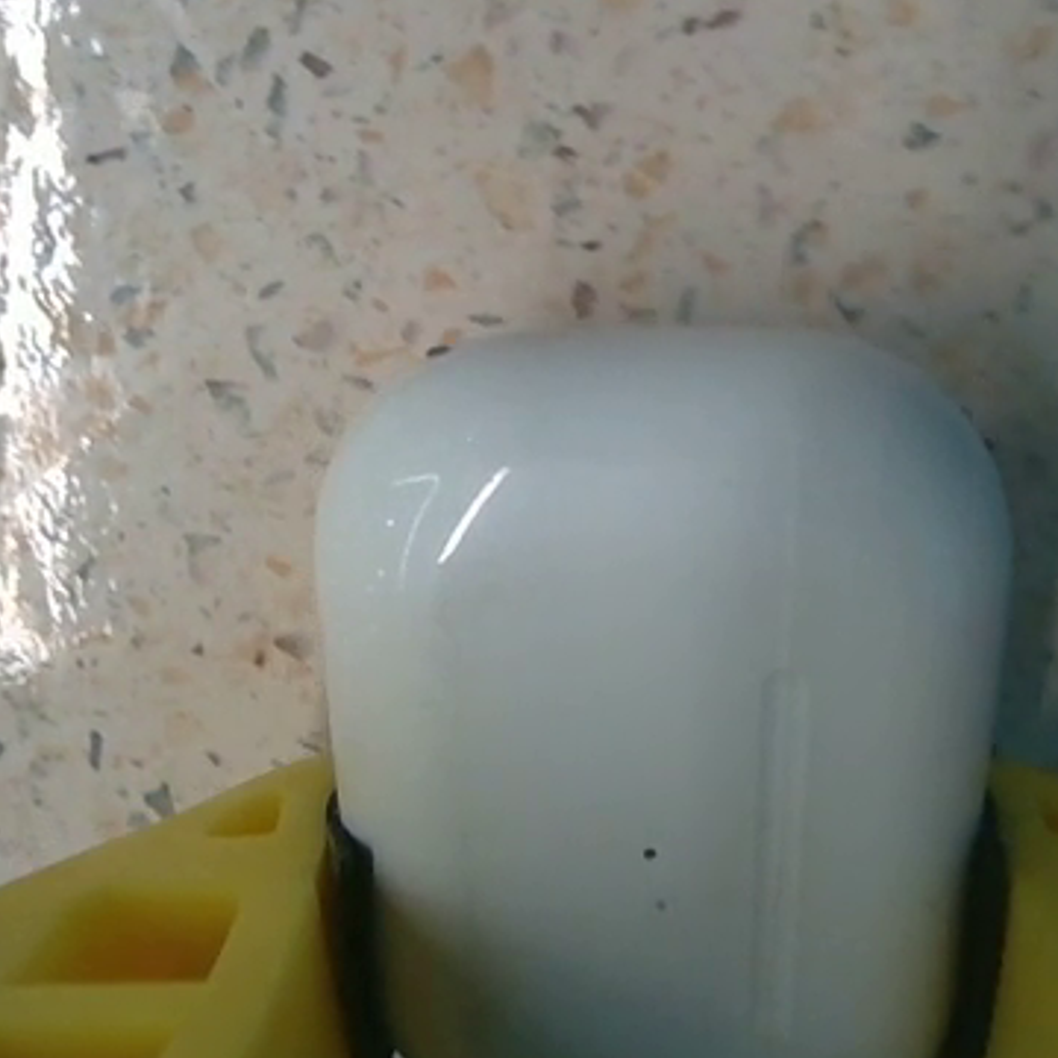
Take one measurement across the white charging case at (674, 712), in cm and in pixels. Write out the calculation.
Physical size: about 4.1 cm
Edges: (330, 712), (991, 712)
Apparent size = 991 - 330 = 661 px
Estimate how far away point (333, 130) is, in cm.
8.7
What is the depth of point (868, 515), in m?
0.065
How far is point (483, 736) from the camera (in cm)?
6.8
